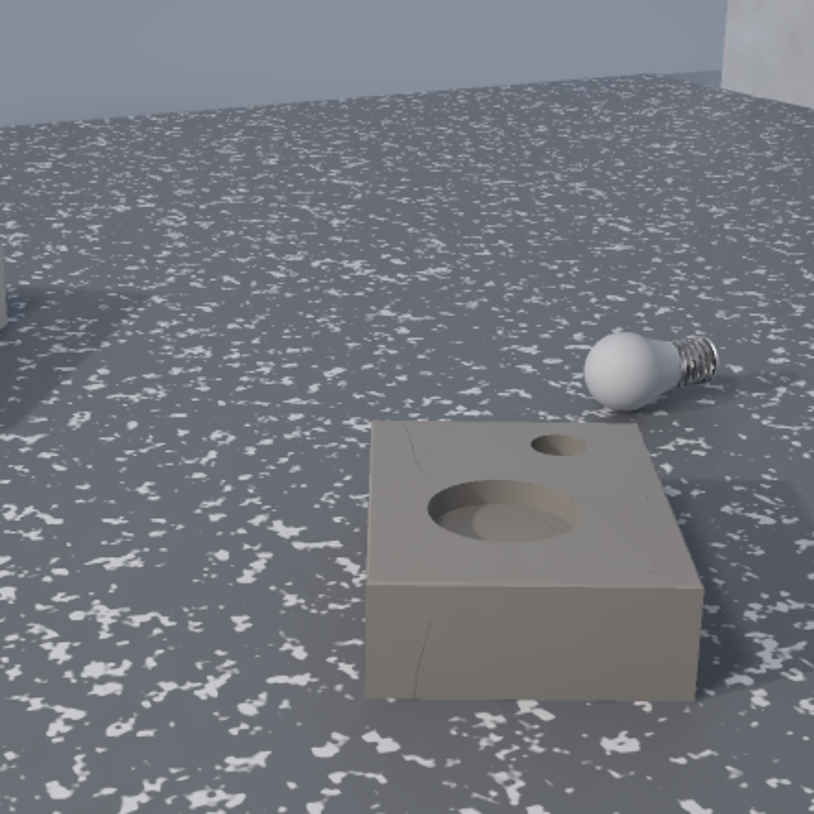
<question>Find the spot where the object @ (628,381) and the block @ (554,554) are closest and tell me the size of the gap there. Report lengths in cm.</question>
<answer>about 5.6 cm</answer>
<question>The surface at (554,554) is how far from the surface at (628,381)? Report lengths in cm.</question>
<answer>about 12.3 cm</answer>
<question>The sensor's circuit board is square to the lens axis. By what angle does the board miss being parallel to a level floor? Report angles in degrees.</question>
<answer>about 70 deg</answer>
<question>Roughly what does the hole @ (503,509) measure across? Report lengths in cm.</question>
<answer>about 2.7 cm</answer>
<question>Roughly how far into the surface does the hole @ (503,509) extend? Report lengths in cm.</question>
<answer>about 0.5 cm</answer>
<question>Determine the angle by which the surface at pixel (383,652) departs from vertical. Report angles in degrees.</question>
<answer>about 0 deg</answer>
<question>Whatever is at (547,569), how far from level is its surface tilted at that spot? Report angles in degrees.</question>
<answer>about 0 deg</answer>
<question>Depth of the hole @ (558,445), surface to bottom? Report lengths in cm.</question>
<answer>about 0.4 cm</answer>
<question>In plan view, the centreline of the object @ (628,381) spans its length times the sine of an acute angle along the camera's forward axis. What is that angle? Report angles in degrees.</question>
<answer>about 26 deg</answer>
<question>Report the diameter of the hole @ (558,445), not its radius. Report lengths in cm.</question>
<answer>about 1.1 cm</answer>
